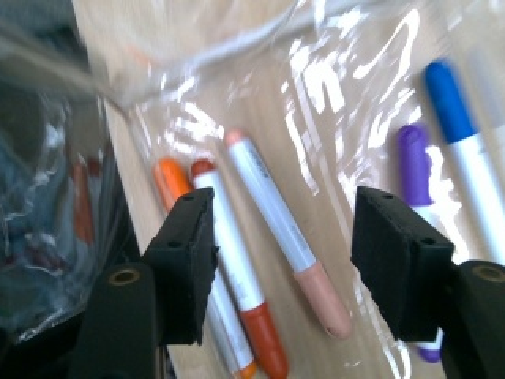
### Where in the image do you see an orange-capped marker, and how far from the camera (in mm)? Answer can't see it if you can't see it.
[232, 261], 192 millimeters

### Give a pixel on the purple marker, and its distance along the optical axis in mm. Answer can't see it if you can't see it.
[417, 168], 192 millimeters

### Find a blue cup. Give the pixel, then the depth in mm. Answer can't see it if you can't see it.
can't see it

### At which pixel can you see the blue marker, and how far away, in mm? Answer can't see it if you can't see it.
[464, 150], 191 millimeters

